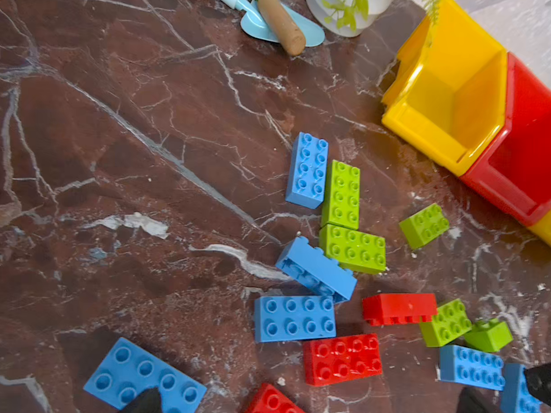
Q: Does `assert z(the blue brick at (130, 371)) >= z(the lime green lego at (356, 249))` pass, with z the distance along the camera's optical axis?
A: no
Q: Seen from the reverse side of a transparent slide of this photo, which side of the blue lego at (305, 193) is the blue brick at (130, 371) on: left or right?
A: right
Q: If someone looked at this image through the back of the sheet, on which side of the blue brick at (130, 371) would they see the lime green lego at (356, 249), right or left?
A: left
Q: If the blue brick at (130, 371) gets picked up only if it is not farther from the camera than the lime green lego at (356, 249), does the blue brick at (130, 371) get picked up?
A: yes
